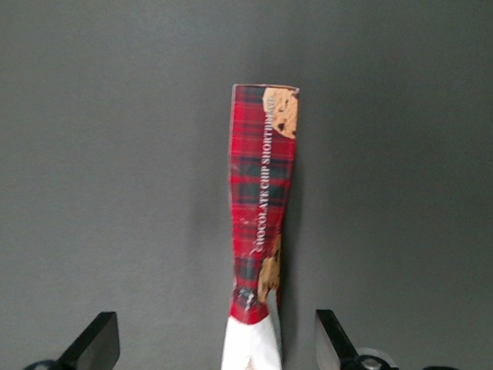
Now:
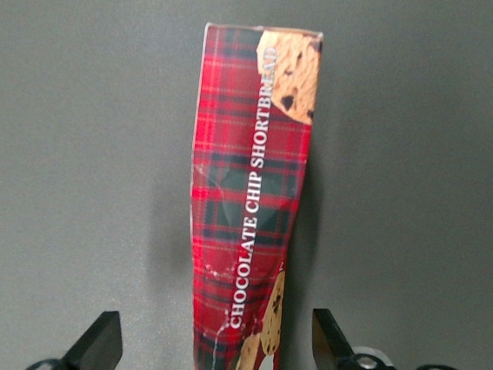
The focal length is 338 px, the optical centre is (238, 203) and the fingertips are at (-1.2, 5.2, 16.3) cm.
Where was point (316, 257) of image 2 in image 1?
[302, 221]
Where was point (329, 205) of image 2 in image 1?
[309, 183]
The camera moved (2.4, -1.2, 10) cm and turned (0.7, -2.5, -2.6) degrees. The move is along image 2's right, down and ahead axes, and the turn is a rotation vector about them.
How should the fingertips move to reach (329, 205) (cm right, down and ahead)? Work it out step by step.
In image 1: (309, 183)
Lens distortion: small, but the parallax is too slight for a reliable depth
Depth ~ 20.2 cm
Right of the camera = (x - centre x) * depth / focal length = (329 - 238) * 20.2 / 338 = 5.4 cm
Down from the camera = (y - centre y) * depth / focal length = (205 - 203) * 20.2 / 338 = 0.1 cm
From the fingertips = (right, down, depth) - fingertips = (5.4, 0.1, 20.2) - (-1.2, 5.2, 16.3) = (6.6, -5.1, 3.9) cm
Would the fingertips close on that exact spot? no
